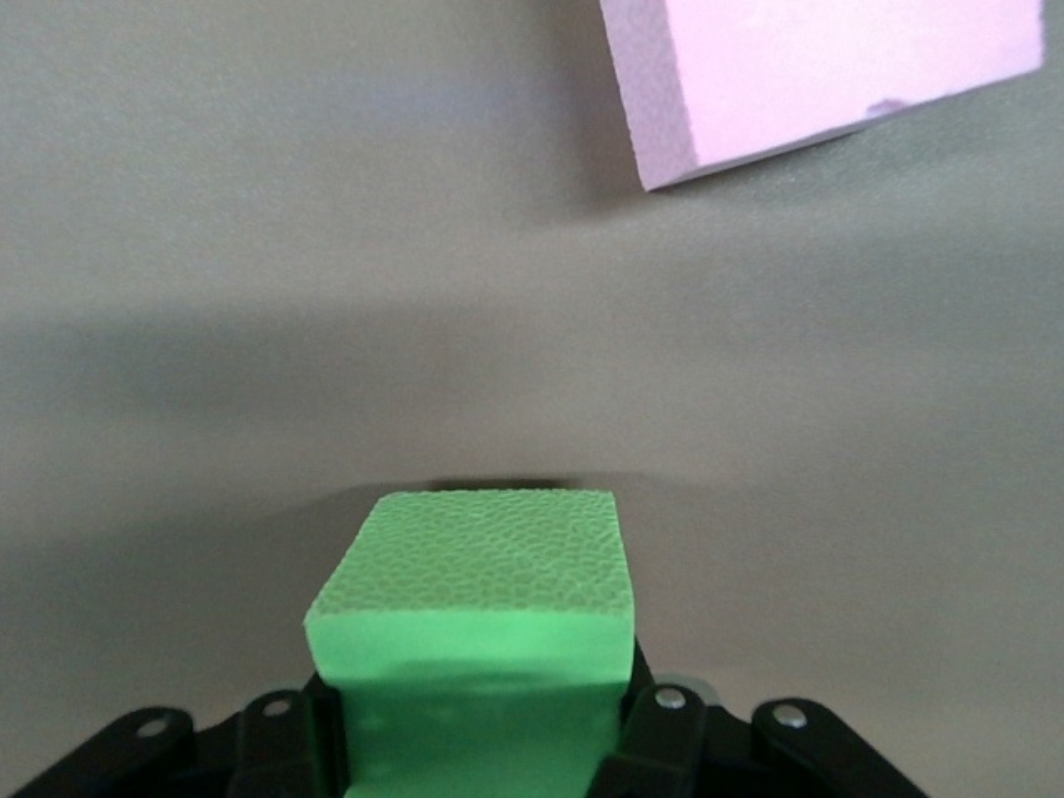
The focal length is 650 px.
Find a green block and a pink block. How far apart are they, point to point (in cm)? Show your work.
Green block: pixel (471, 627), depth ≈ 11.4 cm
Pink block: pixel (729, 82), depth ≈ 10.8 cm
Gap across the image ≈ 10.4 cm
Depth gap = 11.4 − 10.8 = 0.6 cm
Straight-line distance = √(gap across the image² + depth gap²) = √(10.4² + 0.6²) = 10.4 cm
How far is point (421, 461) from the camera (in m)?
0.19
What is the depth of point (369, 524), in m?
0.15
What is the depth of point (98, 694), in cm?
20.8
